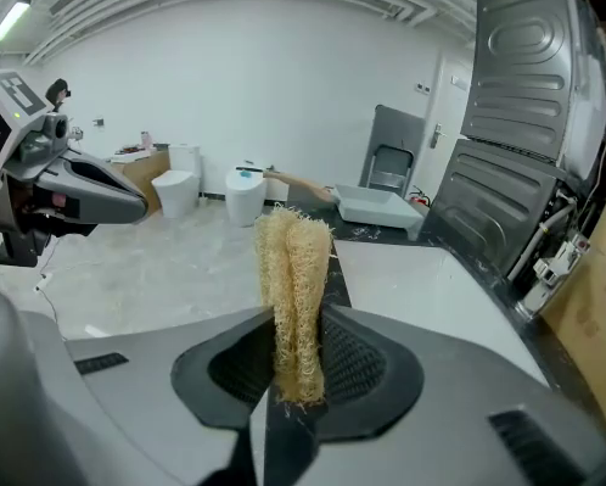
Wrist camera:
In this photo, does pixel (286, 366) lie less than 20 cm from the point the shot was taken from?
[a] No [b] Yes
[b]

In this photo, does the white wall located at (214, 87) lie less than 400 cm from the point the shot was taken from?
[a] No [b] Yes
[b]

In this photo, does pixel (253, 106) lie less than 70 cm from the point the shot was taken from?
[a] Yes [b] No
[b]

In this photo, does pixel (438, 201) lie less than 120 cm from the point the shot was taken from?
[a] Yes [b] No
[a]

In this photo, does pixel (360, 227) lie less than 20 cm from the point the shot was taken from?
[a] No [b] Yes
[a]

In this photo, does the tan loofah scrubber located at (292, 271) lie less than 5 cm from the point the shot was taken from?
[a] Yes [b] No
[b]

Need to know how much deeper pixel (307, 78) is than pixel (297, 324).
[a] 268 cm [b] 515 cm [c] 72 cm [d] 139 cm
[d]

